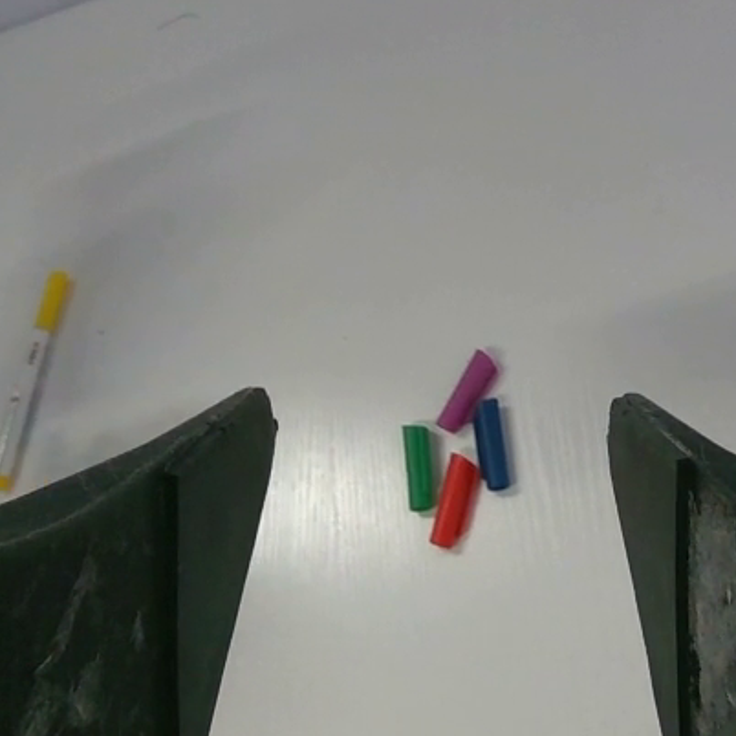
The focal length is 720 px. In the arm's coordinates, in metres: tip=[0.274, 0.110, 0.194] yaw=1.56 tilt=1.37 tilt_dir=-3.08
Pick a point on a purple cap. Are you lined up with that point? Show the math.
Purple cap: at (480, 372)
Going straight down, the gripper lands at: (595, 549)
Gap right in the image: about -0.048 m
Gap up in the image: about 0.083 m
Image right, in the arm's axes = (cos(yaw), sin(yaw)) = (cos(1.56), sin(1.56)) = (0.011, 1.000)
Image up, in the arm's axes = (-sin(yaw), cos(yaw)) = (-1.000, 0.011)
Move = gap right * image right + gap up * image up = -0.048 * (0.011, 1.000) + 0.083 * (-1.000, 0.011) = (-0.084, -0.047) m
Target = tip + move = (0.274, 0.110) + (-0.084, -0.047) = (0.190, 0.063) m
Length of the move = sqrt((-0.084)^2 + (-0.047)^2) = 0.096 m
Lined up (within 0.02 m)? 0.096 >= 0.02, so no
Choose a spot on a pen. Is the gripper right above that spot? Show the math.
Pen: at (21, 407)
Going straight down, the gripper lands at: (595, 549)
Gap right in the image: about -0.336 m
Gap up in the image: about 0.095 m
Image right, in the arm's axes = (cos(yaw), sin(yaw)) = (cos(1.56), sin(1.56)) = (0.011, 1.000)
Image up, in the arm's axes = (-sin(yaw), cos(yaw)) = (-1.000, 0.011)
Move = gap right * image right + gap up * image up = -0.336 * (0.011, 1.000) + 0.095 * (-1.000, 0.011) = (-0.099, -0.335) m
Target = tip + move = (0.274, 0.110) + (-0.099, -0.335) = (0.175, -0.225) m
Length of the move = sqrt((-0.099)^2 + (-0.335)^2) = 0.349 m
Lined up (within 0.02 m)? 0.349 >= 0.02, so no
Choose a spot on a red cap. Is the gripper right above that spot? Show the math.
Red cap: at (460, 482)
Going straight down, the gripper lands at: (595, 549)
Gap right in the image: about -0.057 m
Gap up in the image: about 0.031 m
Image right, in the arm's axes = (cos(yaw), sin(yaw)) = (cos(1.56), sin(1.56)) = (0.011, 1.000)
Image up, in the arm's axes = (-sin(yaw), cos(yaw)) = (-1.000, 0.011)
Move = gap right * image right + gap up * image up = -0.057 * (0.011, 1.000) + 0.031 * (-1.000, 0.011) = (-0.032, -0.057) m
Target = tip + move = (0.274, 0.110) + (-0.032, -0.057) = (0.242, 0.053) m
Length of the move = sqrt((-0.032)^2 + (-0.057)^2) = 0.065 m
Lined up (within 0.02 m)? 0.065 >= 0.02, so no
